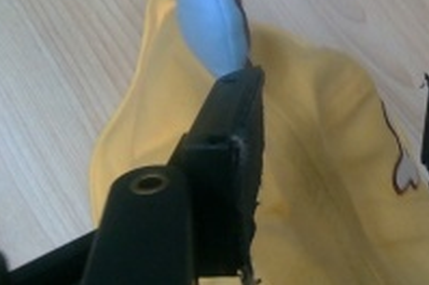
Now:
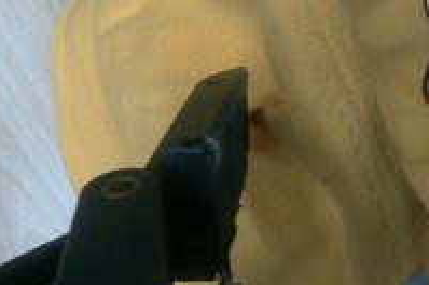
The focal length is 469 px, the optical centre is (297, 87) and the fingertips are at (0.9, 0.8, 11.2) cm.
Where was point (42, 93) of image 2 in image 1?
[81, 211]
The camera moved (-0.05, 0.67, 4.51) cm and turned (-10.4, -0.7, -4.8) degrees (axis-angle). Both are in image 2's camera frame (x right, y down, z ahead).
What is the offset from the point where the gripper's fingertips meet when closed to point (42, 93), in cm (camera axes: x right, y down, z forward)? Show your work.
Same point in image 1: (81, 211)
Lens distortion: small
Without the rotation = (81, 211) rotated by (10.4, 0.7, 4.8) degrees = (88, 105)
Shift in x = 88 - 42 = 46 px
Pixels from centre = 88 - 297 = -209 px
Depth = (focal length * move right - pixels from centre * move ahead) / shift = (469 * (-0.05) - (-209) * 4.51) / 46 = (-23.45 - (-942.59)) / 46 = 919.14 / 46 = 20.0 cm
Right of the camera = (x - centre x) * depth / focal length = (42 - 297) * 20.0 / 469 = -10.9 cm
Down from the camera = (y - centre y) * depth / focal length = (93 - 87) * 20.0 / 469 = 0.3 cm
From the fingertips = (right, down, depth) - fingertips = (-10.9, 0.3, 20.0) - (0.9, 0.8, 11.2) = (-11.8, -0.5, 8.8) cm
Is that point where the fingertips would close? no
